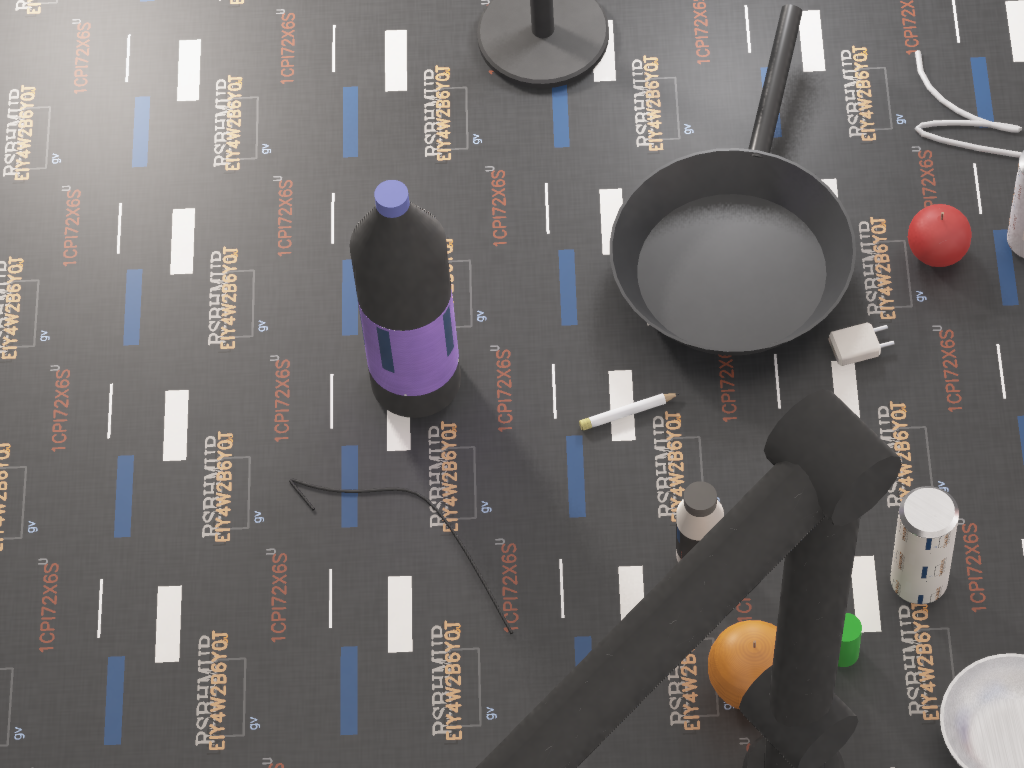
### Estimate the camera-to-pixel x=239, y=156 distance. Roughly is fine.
Roughly 3.1m.

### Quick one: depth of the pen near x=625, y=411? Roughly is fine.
Roughly 2.9m.

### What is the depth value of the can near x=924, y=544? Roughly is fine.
Roughly 2.7m.

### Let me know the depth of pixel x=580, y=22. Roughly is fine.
Roughly 3.2m.

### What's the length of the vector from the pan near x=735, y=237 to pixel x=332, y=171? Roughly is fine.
Roughly 0.4m.

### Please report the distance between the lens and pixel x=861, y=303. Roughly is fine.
Roughly 3.0m.

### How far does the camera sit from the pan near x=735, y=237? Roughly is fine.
Roughly 3.1m.

